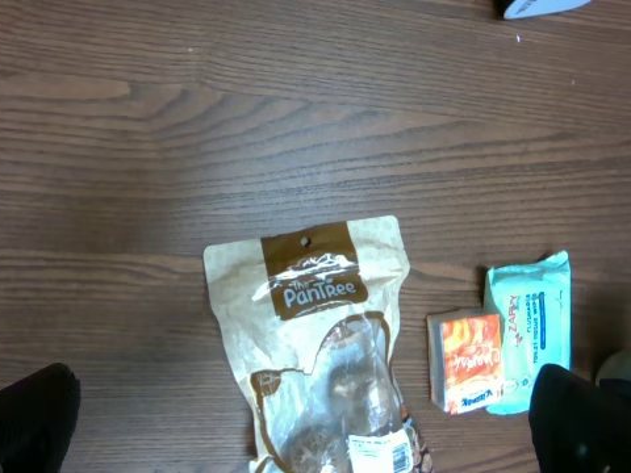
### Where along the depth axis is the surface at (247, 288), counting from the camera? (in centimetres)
30.4 cm.

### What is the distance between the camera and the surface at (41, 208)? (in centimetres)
About 28.6 cm from the camera.

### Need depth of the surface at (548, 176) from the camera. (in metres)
Approximately 0.381 m.

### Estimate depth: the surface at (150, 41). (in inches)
About 11.7 in.

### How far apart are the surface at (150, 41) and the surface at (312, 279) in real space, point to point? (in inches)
Best guess: 8.1 in.

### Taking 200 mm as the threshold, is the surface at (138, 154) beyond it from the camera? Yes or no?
Yes.

